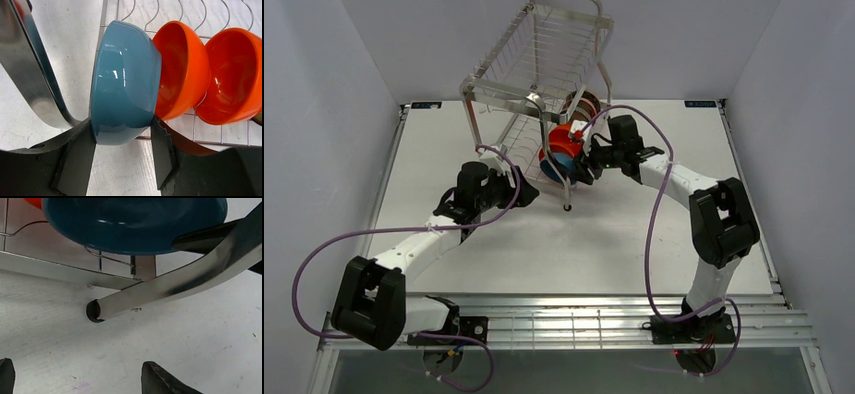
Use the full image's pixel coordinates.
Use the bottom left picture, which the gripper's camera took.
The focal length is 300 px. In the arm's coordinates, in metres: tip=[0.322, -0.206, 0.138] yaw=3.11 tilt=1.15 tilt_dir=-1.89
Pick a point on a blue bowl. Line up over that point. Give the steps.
Blue bowl: at (135, 200)
Where the gripper would land: (3, 376)
Gap right in the image ≈ 0.056 m
Gap up in the image ≈ 0.122 m
Image right, in the arm's axes = (cos(yaw), sin(yaw)) = (cos(3.11), sin(3.11)) = (-1.000, 0.032)
Image up, in the arm's axes = (-sin(yaw), cos(yaw)) = (-0.032, -1.000)
Move = gap right × image right + gap up × image up = 0.056 × (-1.000, 0.032) + 0.122 × (-0.032, -1.000) = (-0.060, -0.120) m
New position = tip + move = (0.322, -0.206) + (-0.060, -0.120) = (0.262, -0.326) m
Length of the move = √((-0.060)² + (-0.120)²) = 0.134 m
Lined up to begin with (within 0.02 m)? 0.134 ≥ 0.02, so no
